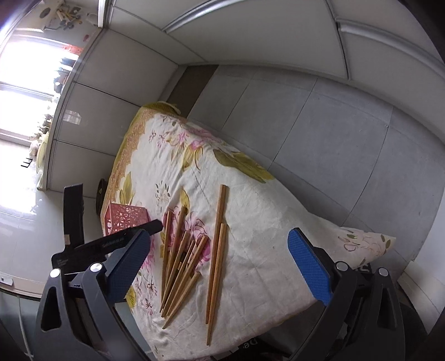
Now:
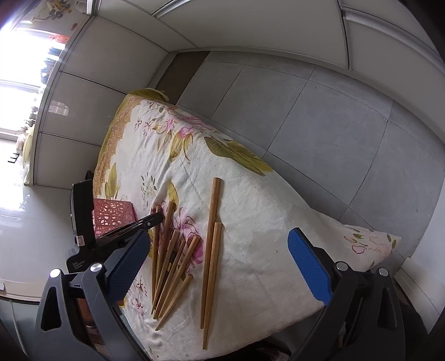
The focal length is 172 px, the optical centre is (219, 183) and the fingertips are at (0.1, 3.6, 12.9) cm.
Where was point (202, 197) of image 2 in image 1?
[210, 202]
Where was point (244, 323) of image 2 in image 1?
[246, 316]
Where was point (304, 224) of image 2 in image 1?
[298, 224]
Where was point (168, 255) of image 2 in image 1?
[179, 254]
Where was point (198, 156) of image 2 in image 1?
[207, 166]
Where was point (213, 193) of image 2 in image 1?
[220, 198]
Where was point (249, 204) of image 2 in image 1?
[250, 206]
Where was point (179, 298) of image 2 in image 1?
[187, 296]
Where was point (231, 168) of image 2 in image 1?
[235, 176]
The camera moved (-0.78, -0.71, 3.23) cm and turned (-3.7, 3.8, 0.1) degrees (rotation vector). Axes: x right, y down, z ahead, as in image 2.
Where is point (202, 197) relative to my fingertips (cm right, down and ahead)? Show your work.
In image 1: (210, 202)
Lens distortion: small
With the camera's turn undone = (210, 202) rotated by (3.7, -3.8, -0.1) degrees = (199, 191)
Disparity in y = 191 - 197 = -6 px, too small to triangulate
Depth by eye: about 22.7 cm
Right of the camera = (x - centre x) * depth / focal length = (202 - 219) * 22.7 / 172 = -2.2 cm
Down from the camera = (y - centre y) * depth / focal length = (197 - 183) * 22.7 / 172 = 1.8 cm
Offset = (right, down, depth) - fingertips = (-2.2, 1.8, 22.7) - (0.1, 3.6, 12.9) = (-2.3, -1.8, 9.8) cm
Would closing now pinch that exact spot? no
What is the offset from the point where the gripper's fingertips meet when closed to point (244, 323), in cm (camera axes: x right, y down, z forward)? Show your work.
In image 1: (246, 316)
Lens distortion: too large to triangulate
Depth by eye: about 16.2 cm
Right of the camera: about 3.2 cm
Down from the camera: about 17.7 cm
Offset = (right, down, depth) - fingertips = (3.2, 17.7, 16.2) - (0.1, 3.6, 12.9) = (3.1, 14.1, 3.3) cm
Would closing now pinch that exact spot? no
